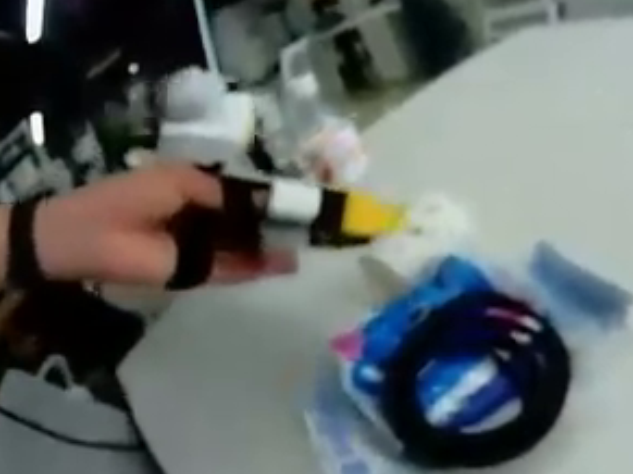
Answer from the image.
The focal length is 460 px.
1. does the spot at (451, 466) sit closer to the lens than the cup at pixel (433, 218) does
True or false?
True.
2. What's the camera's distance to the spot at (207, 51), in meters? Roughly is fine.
I'd say 0.61 meters.
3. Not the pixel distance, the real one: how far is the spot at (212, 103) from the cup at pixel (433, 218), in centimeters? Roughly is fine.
Roughly 19 centimeters.
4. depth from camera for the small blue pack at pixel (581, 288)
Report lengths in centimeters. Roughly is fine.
Roughly 24 centimeters from the viewpoint.
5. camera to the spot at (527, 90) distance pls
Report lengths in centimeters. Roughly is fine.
The camera is 63 centimeters from the spot at (527, 90).
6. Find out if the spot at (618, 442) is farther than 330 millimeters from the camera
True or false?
False.
